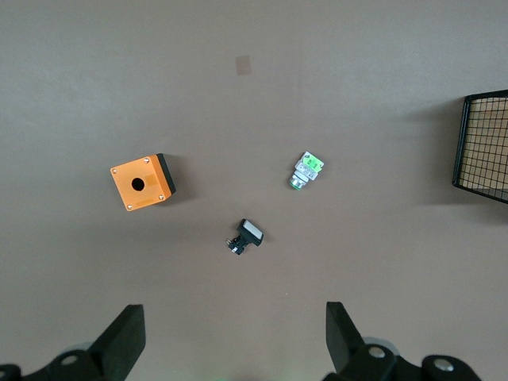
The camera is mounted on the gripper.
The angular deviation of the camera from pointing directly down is 13 deg.
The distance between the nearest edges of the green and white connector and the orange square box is 20.1 centimetres.
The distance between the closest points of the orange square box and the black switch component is 12.7 centimetres.
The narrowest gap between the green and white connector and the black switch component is 10.0 centimetres.
